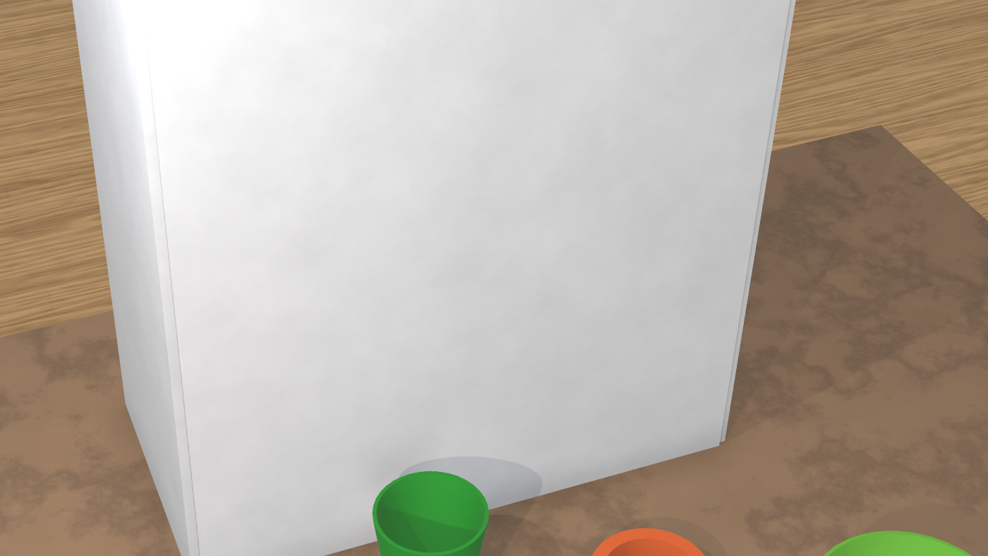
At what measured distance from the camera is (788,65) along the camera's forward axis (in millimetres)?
3588

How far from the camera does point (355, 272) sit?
1240mm

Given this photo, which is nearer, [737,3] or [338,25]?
[338,25]

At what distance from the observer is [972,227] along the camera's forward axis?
5.886 ft

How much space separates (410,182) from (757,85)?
0.28 metres

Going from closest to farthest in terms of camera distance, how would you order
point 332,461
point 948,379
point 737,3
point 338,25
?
point 338,25
point 737,3
point 332,461
point 948,379

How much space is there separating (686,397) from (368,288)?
0.34 metres

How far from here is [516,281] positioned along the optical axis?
1308 mm

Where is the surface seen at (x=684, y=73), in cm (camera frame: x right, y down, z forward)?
(13.8, -14.8, 125.0)

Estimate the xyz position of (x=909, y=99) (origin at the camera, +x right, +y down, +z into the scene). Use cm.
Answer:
(84.0, -36.0, 349.8)

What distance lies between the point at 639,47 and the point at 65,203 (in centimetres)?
209.4

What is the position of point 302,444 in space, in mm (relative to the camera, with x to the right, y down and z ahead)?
(-146, 128, 1322)

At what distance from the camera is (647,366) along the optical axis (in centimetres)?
142.4

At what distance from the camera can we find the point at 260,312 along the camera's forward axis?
1.23 metres

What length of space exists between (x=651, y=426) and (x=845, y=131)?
2.05m

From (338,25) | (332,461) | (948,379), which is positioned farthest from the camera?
(948,379)

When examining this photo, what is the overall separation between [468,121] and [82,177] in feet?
6.97

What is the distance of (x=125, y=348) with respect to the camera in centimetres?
145.1

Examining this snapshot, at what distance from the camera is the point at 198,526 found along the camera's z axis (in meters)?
1.33

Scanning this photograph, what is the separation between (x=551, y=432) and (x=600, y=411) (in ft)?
0.15

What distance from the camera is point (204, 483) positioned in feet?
4.28

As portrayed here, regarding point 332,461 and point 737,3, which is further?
point 332,461
